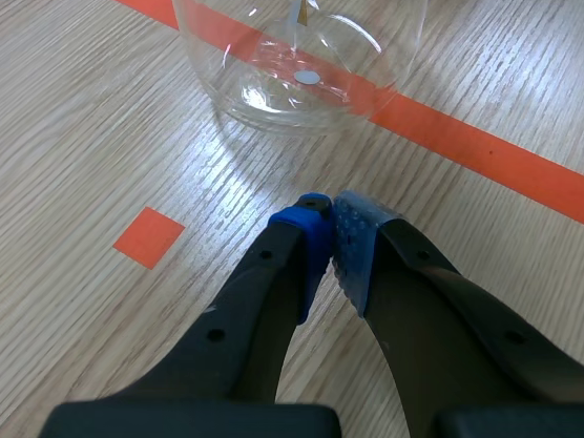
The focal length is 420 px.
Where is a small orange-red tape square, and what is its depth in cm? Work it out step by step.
Location: (150, 235)
Endpoints: (132, 257), (164, 217)
Size in the image = sqrt((164 - 132)^2 + (257 - 217)^2) = 51 px
Actual size: about 1.9 cm
Distance from the camera = focal length * actual size / size in the image = 420 * 1.9 / 51 = 15.6 cm
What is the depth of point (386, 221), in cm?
13.1
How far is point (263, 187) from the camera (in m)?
0.164
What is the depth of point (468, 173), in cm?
16.0
